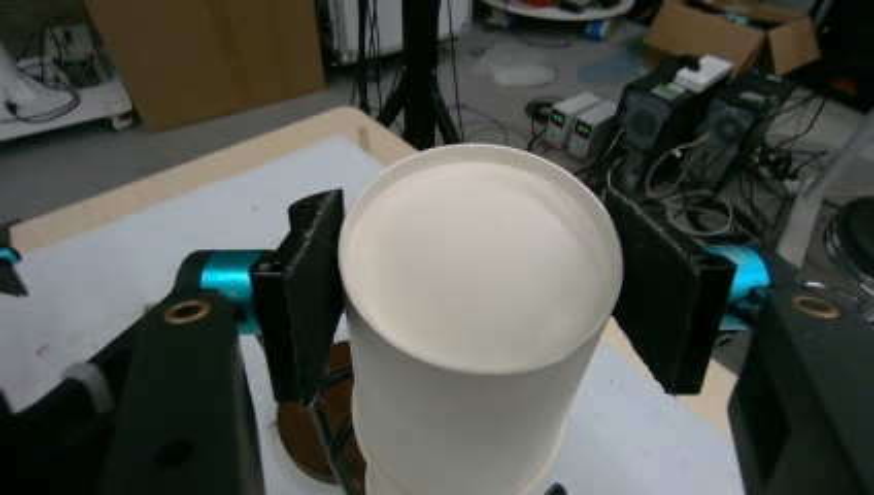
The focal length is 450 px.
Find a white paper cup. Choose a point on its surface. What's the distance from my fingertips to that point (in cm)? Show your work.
Where the fingertips would meet: pixel (472, 273), depth ≈ 11.2 cm
White paper cup: pixel (481, 254), depth ≈ 9.3 cm
Forward = object depth − fingertip depth = 9.3 − 11.2 = -1.9 cm
Right of the fingertips ≈ 0.0 cm
Down from the fingertips ≈ -0.5 cm
Straight-line distance = √(forward² + right² + down²) = √((-1.9)² + 0.0² + (-0.5)²) = 2.0 cm
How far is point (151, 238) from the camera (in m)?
0.45
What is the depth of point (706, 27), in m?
2.07
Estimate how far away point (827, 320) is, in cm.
6.4
